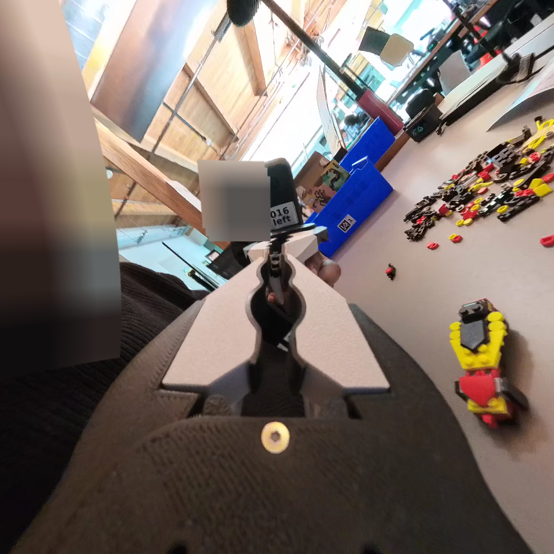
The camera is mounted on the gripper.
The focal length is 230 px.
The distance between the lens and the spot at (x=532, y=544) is 0.09 m.
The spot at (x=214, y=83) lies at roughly 4.15 m from the camera.
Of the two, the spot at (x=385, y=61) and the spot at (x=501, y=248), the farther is the spot at (x=385, y=61).
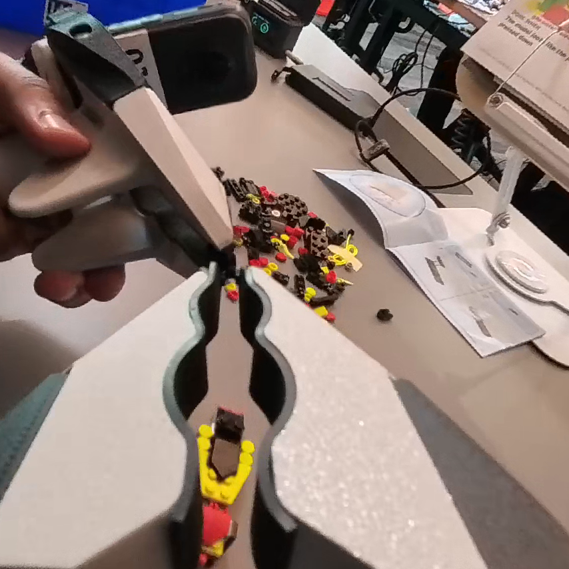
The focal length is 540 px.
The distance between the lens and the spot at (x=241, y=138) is 0.58 m.
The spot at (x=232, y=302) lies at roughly 0.38 m from the camera.
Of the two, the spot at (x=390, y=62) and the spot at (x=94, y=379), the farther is the spot at (x=390, y=62).
